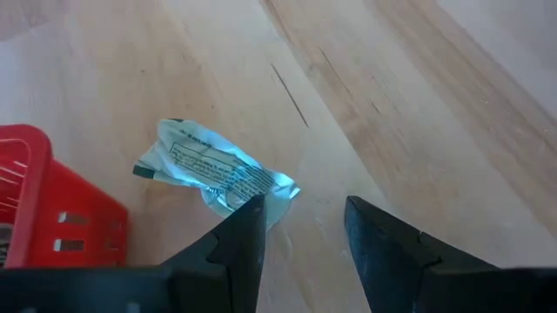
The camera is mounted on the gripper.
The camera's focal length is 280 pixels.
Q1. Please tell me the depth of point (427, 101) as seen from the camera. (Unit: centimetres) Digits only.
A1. 11.9

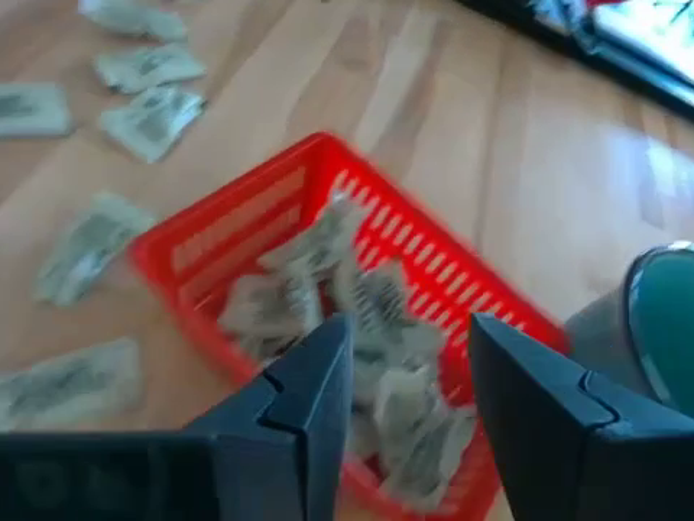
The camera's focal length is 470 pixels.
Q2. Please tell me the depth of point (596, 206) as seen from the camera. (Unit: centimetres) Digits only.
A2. 35.4

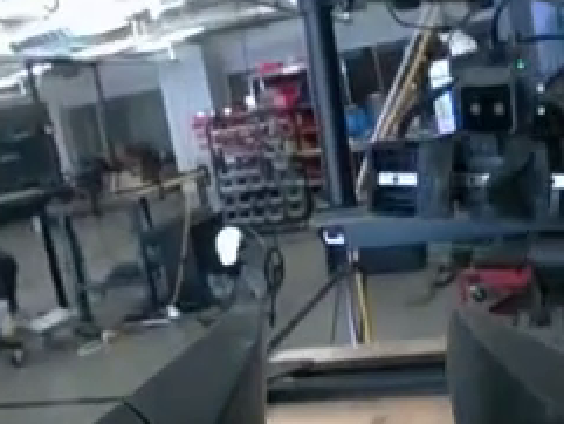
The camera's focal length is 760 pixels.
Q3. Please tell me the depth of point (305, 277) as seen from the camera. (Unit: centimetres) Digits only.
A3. 447.7

